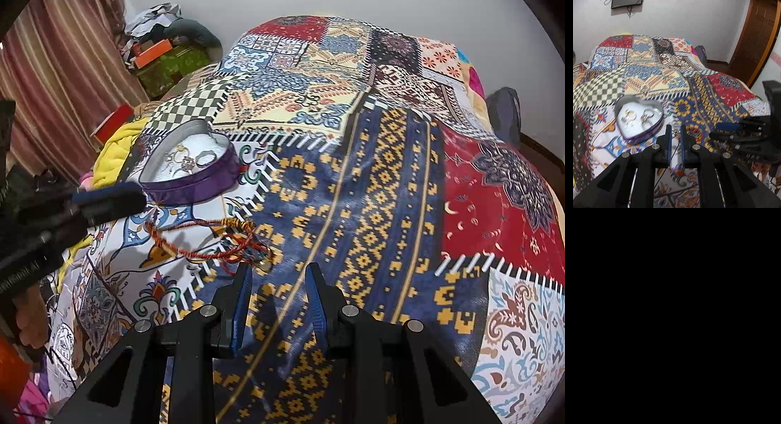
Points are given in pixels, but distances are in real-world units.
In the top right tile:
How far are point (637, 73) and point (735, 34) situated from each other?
2183 mm

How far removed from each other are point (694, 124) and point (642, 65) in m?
0.256

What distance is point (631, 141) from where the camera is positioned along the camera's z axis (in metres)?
0.143

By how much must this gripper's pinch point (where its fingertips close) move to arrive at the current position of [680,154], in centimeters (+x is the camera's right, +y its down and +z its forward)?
(0.7, 5.9, 3.3)

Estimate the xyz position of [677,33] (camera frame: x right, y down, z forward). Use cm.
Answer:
(0.4, -104.2, 118.8)

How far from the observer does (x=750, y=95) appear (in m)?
0.270

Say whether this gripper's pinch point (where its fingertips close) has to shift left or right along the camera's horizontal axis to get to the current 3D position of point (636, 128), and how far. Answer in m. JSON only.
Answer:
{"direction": "left", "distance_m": 0.071}

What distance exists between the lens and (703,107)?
25.7 cm

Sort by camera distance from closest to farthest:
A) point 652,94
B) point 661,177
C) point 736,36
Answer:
point 661,177 < point 652,94 < point 736,36

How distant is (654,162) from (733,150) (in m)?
0.112

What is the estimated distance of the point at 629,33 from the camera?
941mm

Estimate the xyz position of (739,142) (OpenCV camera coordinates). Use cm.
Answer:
(9.3, 5.8, 11.8)

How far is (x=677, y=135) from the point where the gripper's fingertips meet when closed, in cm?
6.4

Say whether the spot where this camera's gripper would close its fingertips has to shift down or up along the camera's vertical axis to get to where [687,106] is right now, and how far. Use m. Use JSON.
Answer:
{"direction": "up", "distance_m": 0.027}

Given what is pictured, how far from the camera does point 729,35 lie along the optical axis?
1.378 m

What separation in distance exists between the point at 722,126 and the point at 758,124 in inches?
3.06

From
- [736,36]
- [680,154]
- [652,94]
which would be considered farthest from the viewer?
[736,36]

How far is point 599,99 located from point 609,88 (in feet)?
0.131

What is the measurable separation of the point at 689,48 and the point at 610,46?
1.877 ft

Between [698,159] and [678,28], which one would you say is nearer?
[698,159]

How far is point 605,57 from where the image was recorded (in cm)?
38.6

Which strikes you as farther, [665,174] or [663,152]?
[665,174]

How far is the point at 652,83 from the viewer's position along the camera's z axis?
0.241 meters

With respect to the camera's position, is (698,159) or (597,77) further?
(597,77)

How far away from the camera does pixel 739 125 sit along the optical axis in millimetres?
160

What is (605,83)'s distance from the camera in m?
0.206

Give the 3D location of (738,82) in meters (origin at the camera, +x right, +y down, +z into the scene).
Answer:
(0.234, -0.081, 0.319)
